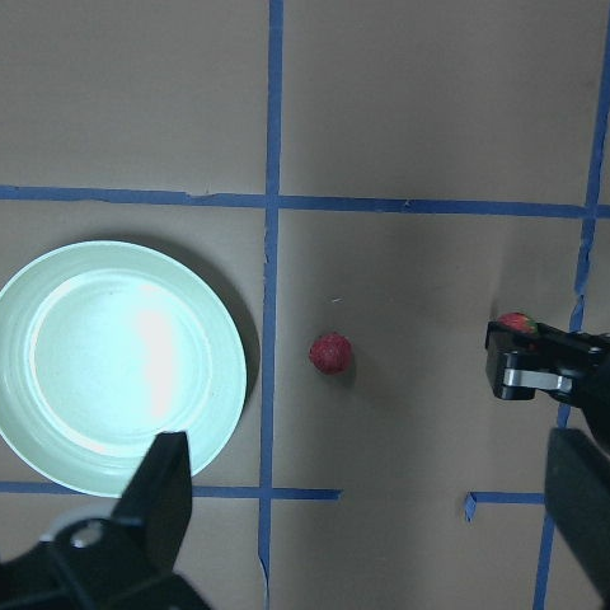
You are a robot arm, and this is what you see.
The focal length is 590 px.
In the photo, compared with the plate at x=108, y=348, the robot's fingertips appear lower.
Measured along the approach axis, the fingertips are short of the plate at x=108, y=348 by 28.4cm.
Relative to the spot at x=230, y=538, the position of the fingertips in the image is higher.
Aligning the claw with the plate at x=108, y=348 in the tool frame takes 18.2cm left and 5.7cm down.
